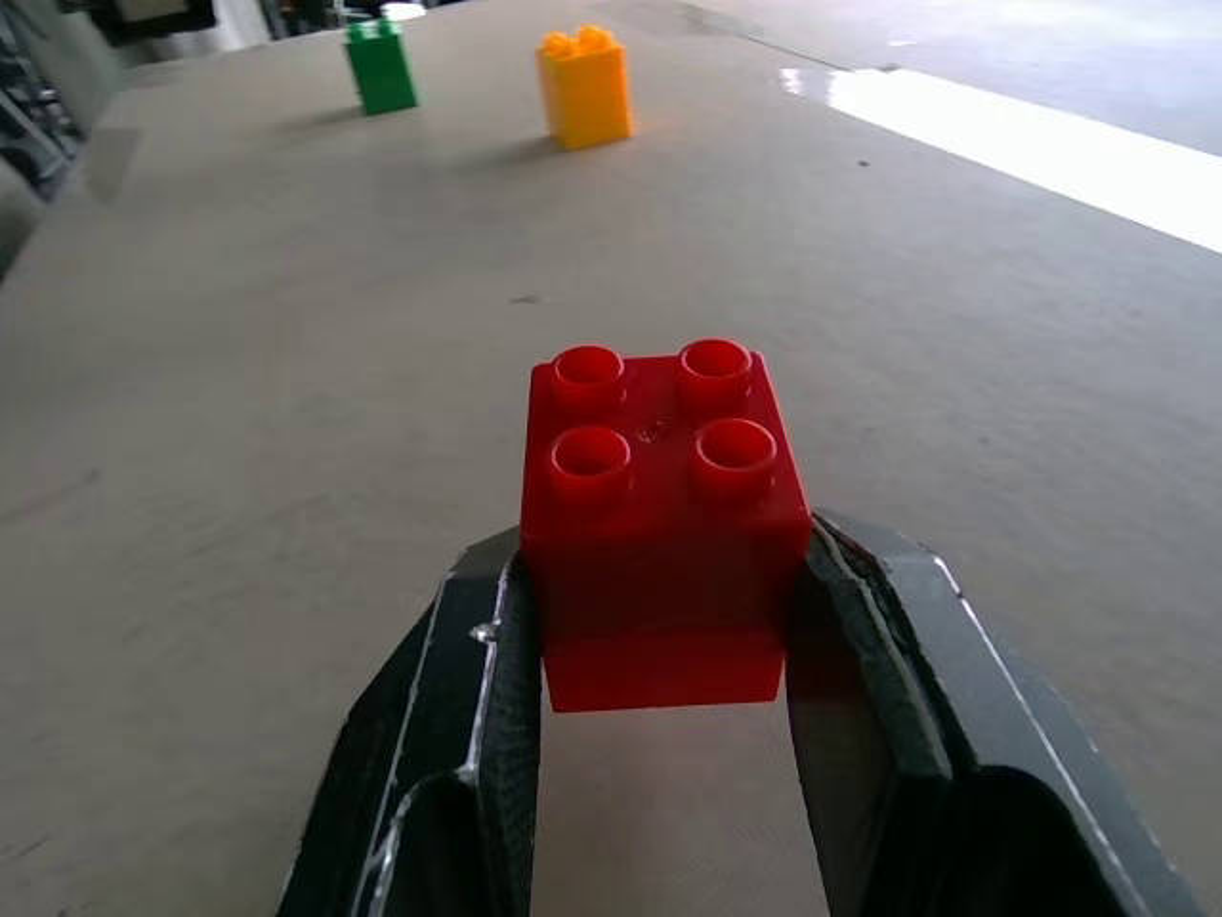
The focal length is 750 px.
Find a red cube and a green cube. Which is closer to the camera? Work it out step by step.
Red cube: at (663, 505), depth ≈ 8.0 cm
Green cube: at (375, 46), depth ≈ 39.0 cm
Depths: 8.0 < 39.0
Closer: red cube
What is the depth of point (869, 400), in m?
0.166
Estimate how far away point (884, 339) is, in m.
0.182
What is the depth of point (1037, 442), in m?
0.148
